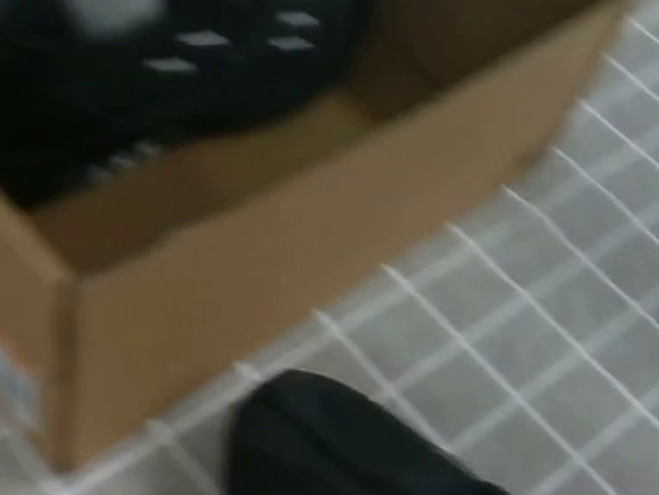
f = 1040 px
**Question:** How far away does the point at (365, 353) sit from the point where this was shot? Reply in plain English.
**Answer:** About 48 centimetres from the camera.

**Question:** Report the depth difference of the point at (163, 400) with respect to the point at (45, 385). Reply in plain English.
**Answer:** 6 centimetres more distance.

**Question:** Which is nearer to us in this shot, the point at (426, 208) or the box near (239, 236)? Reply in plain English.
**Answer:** Should be the box near (239, 236).

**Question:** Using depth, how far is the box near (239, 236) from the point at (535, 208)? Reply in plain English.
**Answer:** Close to 24 centimetres.

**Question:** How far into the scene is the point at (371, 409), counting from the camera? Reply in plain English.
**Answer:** Around 40 centimetres.

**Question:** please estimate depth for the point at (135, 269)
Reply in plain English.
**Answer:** Its depth is about 33 centimetres.

